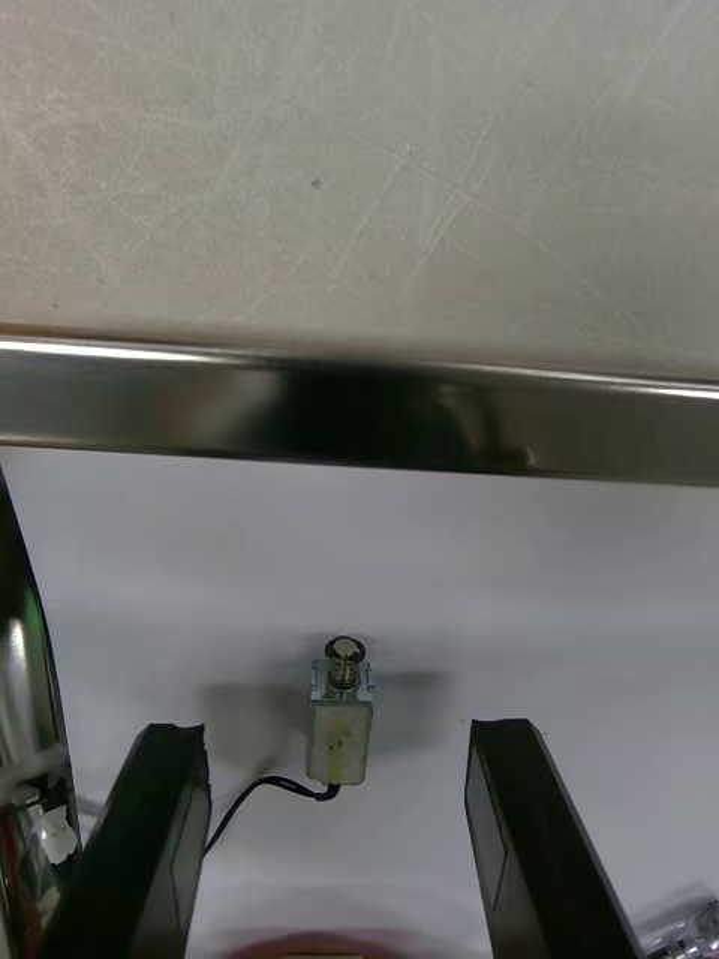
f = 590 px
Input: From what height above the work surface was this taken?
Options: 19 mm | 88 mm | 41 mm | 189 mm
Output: 88 mm
